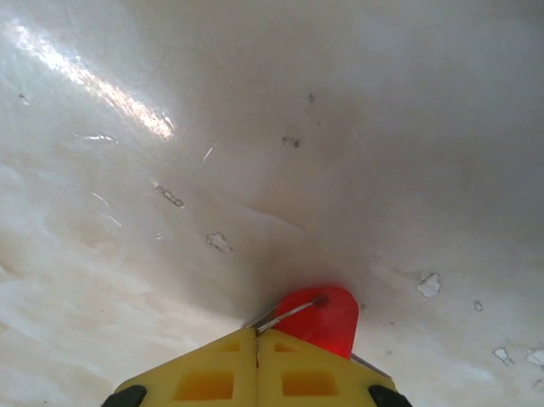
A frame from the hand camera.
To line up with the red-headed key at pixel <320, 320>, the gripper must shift right.
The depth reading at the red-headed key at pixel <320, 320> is 9 cm.
